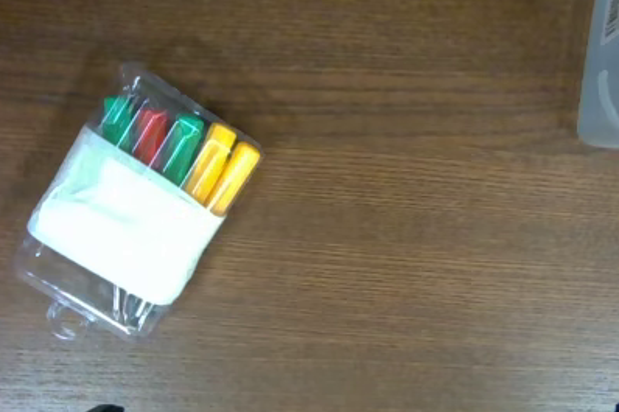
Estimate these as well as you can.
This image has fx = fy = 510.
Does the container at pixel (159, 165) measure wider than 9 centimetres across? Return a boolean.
false

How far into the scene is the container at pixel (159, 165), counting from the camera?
The container at pixel (159, 165) sits about 22.0 centimetres away.

